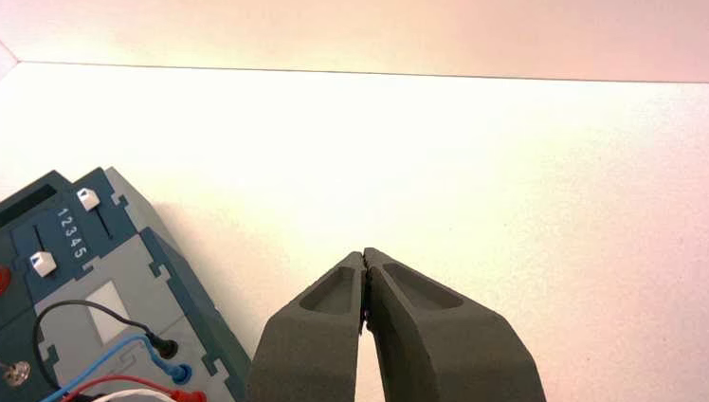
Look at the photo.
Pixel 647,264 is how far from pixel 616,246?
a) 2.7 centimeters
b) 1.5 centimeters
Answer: a) 2.7 centimeters
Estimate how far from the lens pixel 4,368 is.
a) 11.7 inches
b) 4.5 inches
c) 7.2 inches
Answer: a) 11.7 inches
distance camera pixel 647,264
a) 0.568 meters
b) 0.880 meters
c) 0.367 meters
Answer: c) 0.367 meters
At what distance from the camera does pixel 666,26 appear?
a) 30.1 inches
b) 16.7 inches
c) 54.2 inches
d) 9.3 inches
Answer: b) 16.7 inches
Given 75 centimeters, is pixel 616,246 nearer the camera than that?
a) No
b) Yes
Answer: b) Yes
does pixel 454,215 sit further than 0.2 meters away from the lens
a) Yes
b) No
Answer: a) Yes
